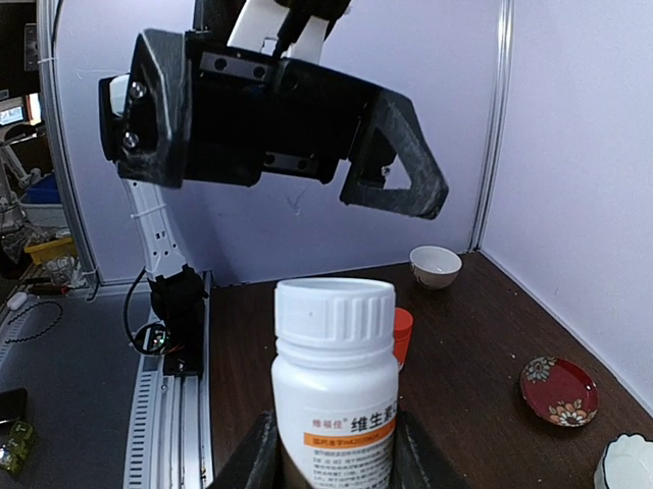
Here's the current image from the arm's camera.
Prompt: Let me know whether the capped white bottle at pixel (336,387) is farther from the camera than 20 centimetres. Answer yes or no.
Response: No.

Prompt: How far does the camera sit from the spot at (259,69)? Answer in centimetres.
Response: 15.5 centimetres.

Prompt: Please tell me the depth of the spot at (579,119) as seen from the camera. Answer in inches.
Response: 21.9 inches.

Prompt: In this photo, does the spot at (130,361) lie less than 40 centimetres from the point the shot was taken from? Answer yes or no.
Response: No.

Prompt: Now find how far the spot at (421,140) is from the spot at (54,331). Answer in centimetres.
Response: 77.5 centimetres.

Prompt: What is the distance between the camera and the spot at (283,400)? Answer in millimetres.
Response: 75 millimetres.

